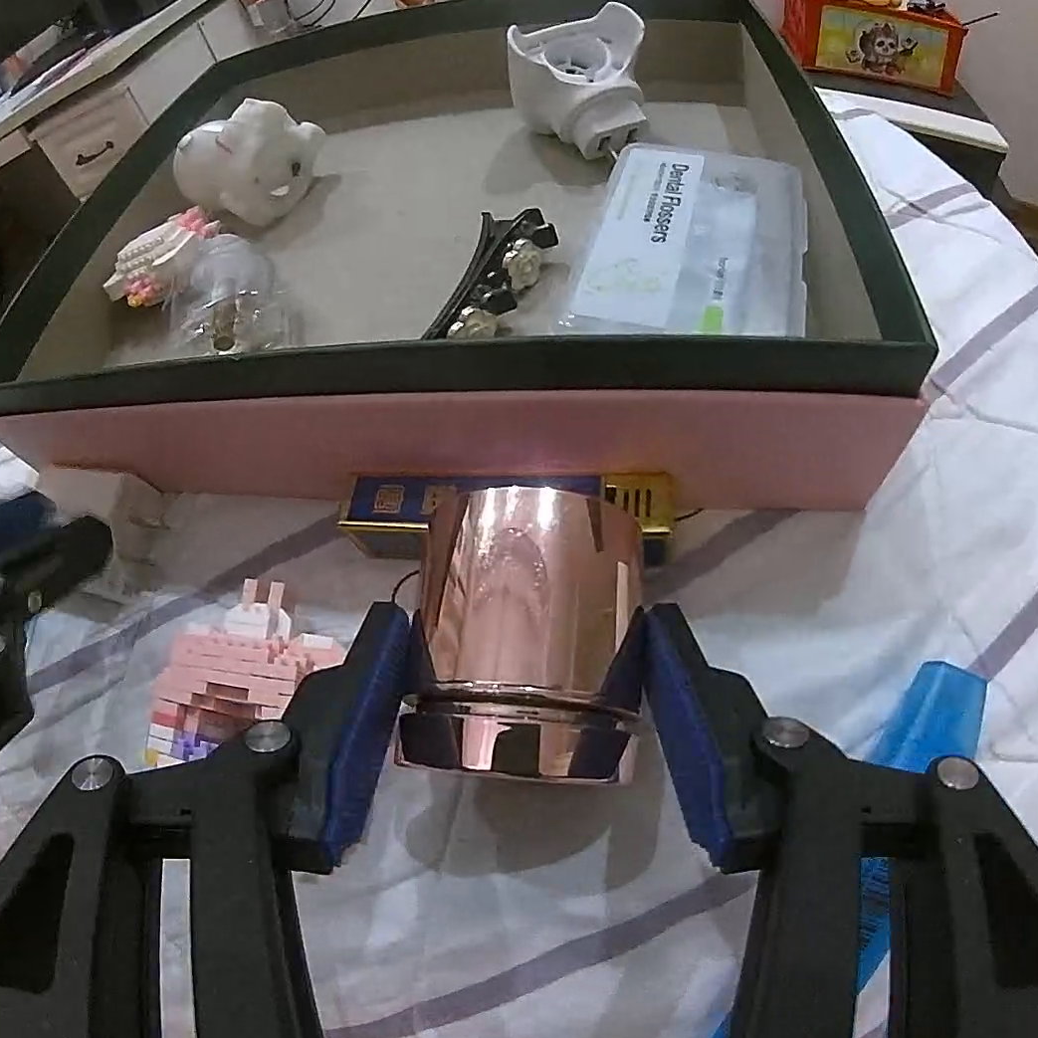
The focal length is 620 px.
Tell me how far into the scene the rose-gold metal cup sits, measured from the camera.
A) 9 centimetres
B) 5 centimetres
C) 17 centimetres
A

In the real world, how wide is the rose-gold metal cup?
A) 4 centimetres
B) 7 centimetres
A

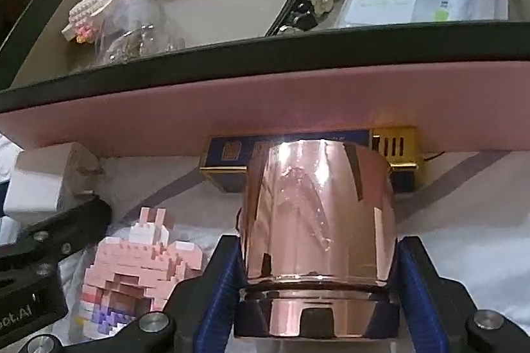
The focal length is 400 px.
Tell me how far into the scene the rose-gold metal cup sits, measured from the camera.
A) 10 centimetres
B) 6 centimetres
A

